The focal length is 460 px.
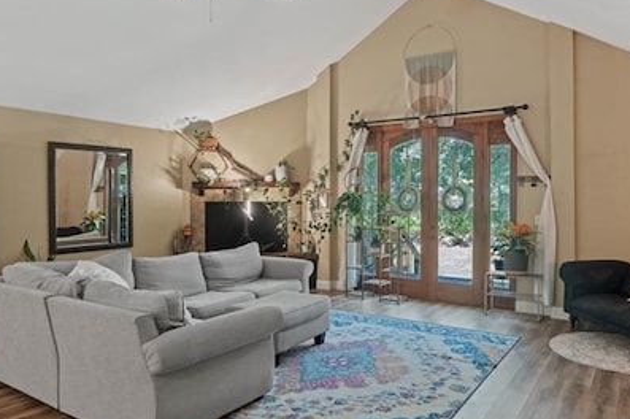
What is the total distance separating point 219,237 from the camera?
7.41 metres

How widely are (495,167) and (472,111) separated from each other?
77cm

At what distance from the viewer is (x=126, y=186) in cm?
697

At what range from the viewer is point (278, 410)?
2.96 metres

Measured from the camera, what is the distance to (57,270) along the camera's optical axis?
3.94 m

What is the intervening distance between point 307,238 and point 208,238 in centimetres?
157

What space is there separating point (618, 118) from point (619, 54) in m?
0.68

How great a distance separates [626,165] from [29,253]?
273 inches

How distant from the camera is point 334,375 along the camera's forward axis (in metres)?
3.52

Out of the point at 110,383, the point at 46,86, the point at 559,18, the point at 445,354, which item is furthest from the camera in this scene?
the point at 46,86

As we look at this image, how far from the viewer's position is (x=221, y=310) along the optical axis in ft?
13.4

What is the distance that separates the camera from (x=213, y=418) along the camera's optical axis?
2796mm

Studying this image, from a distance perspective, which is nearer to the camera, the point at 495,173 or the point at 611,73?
the point at 611,73

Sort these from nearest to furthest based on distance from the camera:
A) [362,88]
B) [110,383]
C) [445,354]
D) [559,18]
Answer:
[110,383]
[445,354]
[559,18]
[362,88]

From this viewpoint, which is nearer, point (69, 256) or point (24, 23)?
point (24, 23)

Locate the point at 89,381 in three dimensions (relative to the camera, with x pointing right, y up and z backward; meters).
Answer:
(-1.29, -1.00, -2.83)

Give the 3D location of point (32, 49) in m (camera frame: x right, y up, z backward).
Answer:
(-2.76, 1.58, -4.88)

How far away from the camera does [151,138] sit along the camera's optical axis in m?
7.32

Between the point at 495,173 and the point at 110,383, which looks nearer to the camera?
the point at 110,383

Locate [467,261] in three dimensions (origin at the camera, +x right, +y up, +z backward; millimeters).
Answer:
(2011, -675, -5835)

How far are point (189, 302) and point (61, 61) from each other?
298 centimetres

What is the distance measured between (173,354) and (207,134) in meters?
5.45

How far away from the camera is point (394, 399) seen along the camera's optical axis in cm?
308
